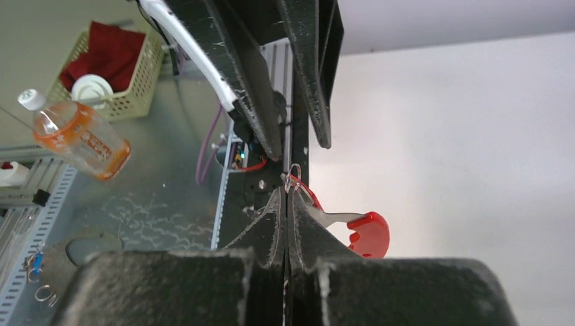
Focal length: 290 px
From this vantage point, how far off is the wicker basket at (140, 81)?

25.8 inches.

From this vantage point, how far off is the orange bottle at (78, 140)?

19.7 inches.

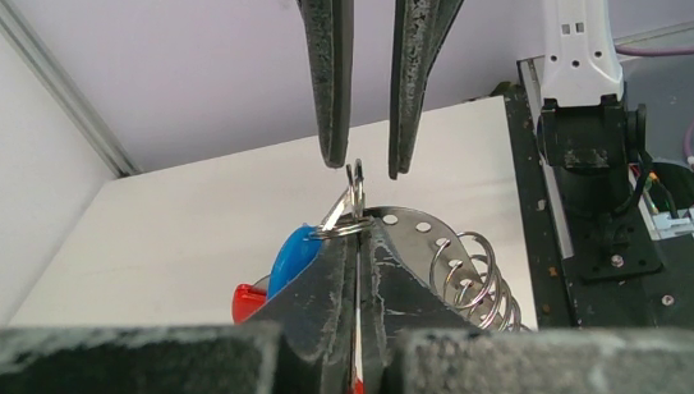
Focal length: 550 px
From this vantage point, how far off is point (230, 312)?

25.5 inches.

From this vantage point, how far off is point (559, 7)?

16.4 inches.

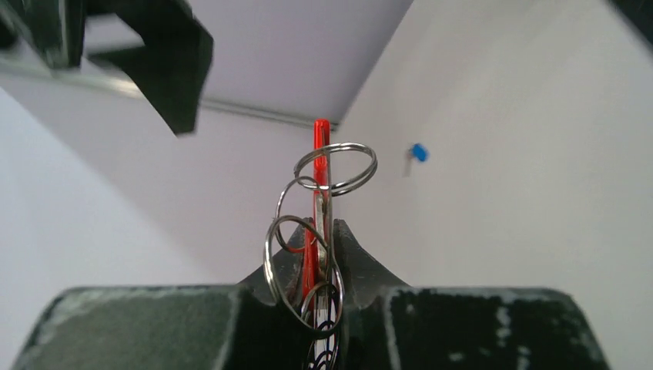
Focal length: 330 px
From this vantage point, how far off is point (624, 59)?

12.2 inches.

From this vantage point, how far off is the blue tag at (416, 153)?

24.3 inches.

